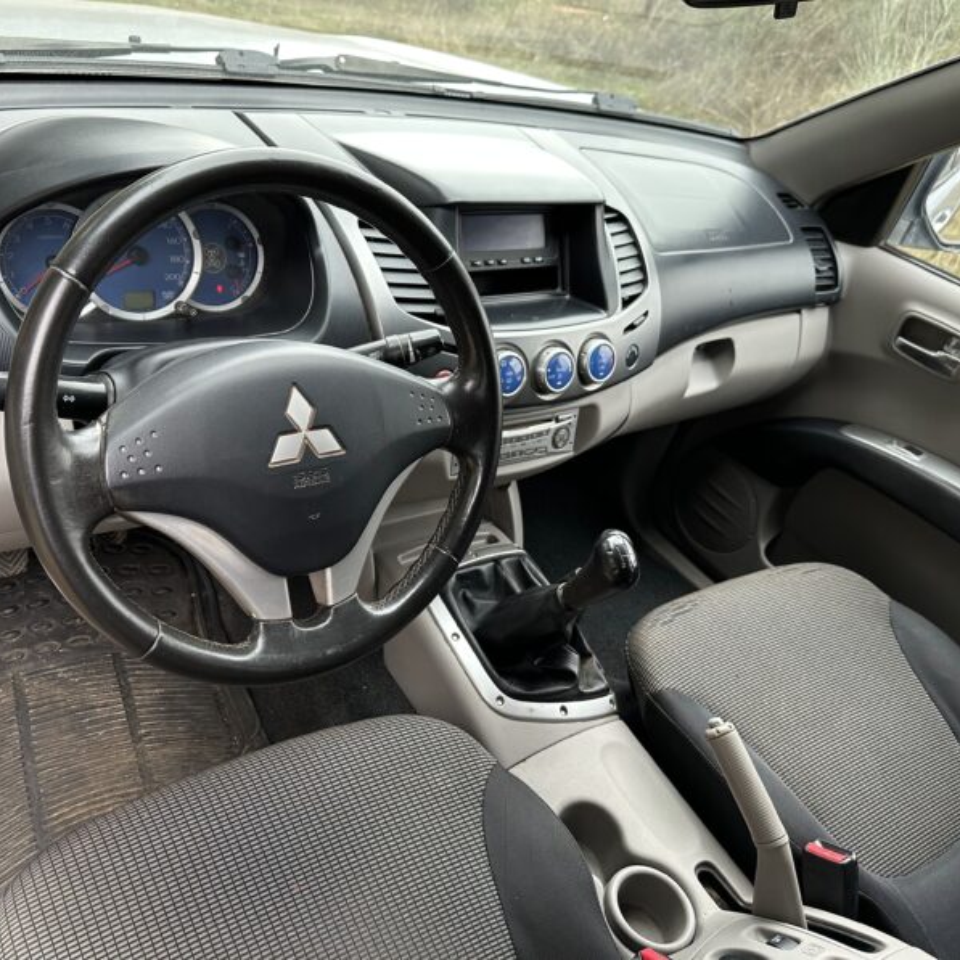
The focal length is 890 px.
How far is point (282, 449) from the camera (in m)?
0.63
